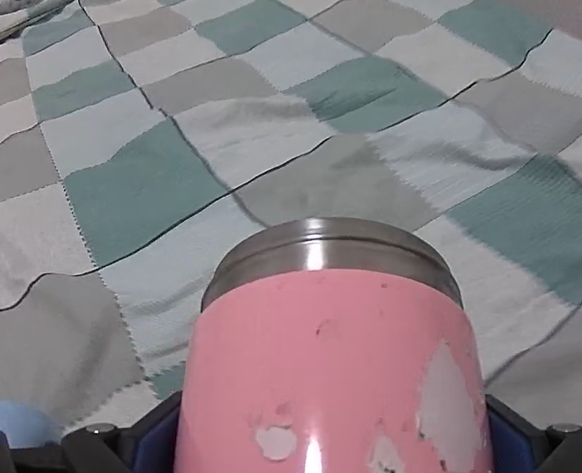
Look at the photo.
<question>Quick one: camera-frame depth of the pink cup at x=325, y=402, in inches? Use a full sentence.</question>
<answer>The pink cup at x=325, y=402 sits 3.8 in from the camera.</answer>
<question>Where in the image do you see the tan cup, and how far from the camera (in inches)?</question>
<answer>I don't see the tan cup anywhere in the frame.</answer>
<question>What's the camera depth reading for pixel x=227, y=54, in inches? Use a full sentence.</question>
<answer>The estimated depth of pixel x=227, y=54 from the camera is 20.4 in.</answer>
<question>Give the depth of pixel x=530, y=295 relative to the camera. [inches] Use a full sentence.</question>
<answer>The camera sees pixel x=530, y=295 at a depth of 10.5 in.</answer>
